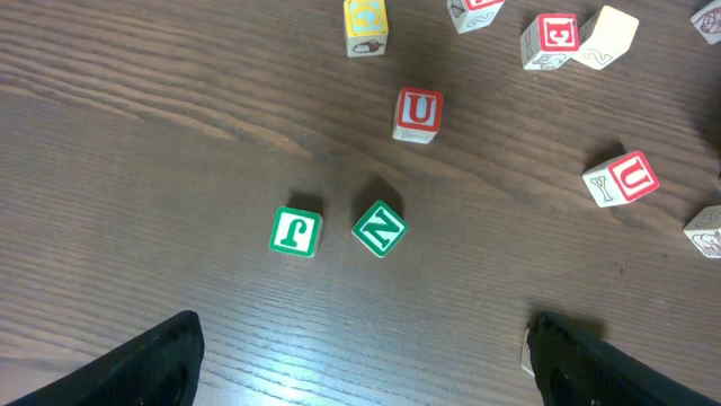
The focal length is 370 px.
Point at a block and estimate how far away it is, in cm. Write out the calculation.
Position in the image: (622, 179)
Edges: (610, 160), (631, 201)
Span in the image = sqrt((631 - 610)^2 + (201 - 160)^2) = 46 px
Physical span ≈ 3.2 cm
Depth = focal length * physical span / span in the image = 370 * 3.2 / 46 = 25.7 cm
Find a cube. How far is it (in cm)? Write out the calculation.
Position in the image: (379, 229)
Edges: (364, 214), (396, 244)
Span in the image = sqrt((396 - 364)^2 + (244 - 214)^2) = 44 px
Physical span ≈ 3.0 cm
Depth = focal length * physical span / span in the image = 370 * 3.0 / 44 = 25.2 cm
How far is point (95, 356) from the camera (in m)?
0.262
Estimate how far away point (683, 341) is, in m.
0.280
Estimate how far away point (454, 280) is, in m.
0.278
